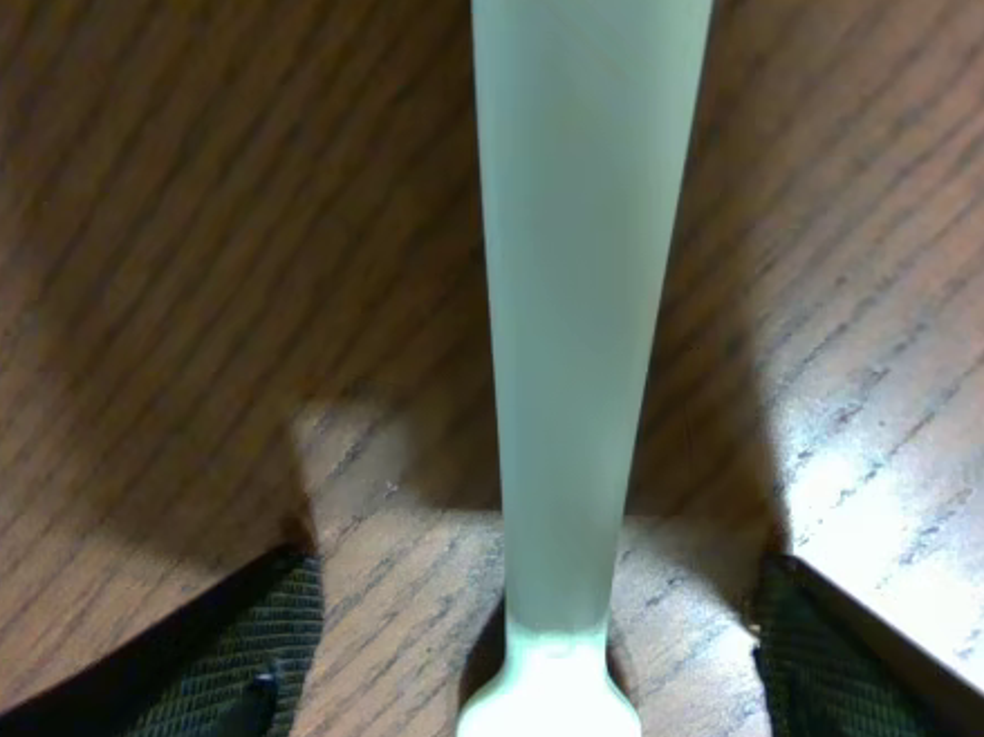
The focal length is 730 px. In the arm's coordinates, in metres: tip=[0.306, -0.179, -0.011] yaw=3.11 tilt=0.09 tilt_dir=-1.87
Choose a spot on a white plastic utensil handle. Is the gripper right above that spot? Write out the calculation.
White plastic utensil handle: at (592, 7)
Where the gripper would land: (531, 608)
Offset right in the picture ~ 0.005 m
Offset up in the picture ~ 0.071 m
Picture right, in the arm's axes = (cos(yaw), sin(yaw)) = (cos(3.11), sin(3.11)) = (-1.000, 0.032)
Picture up, in the arm's axes = (-sin(yaw), cos(yaw)) = (-0.032, -1.000)
Move = offset right * picture right + offset up * picture up = 0.005 * (-1.000, 0.032) + 0.071 * (-0.032, -1.000) = (-0.007, -0.071) m
New position = tip + move = (0.306, -0.179) + (-0.007, -0.071) = (0.299, -0.250) m
Length of the move = sqrt((-0.007)**2 + (-0.071)**2) = 0.071 m
Lined up (within 0.02 m)? 0.071 >= 0.02, so no
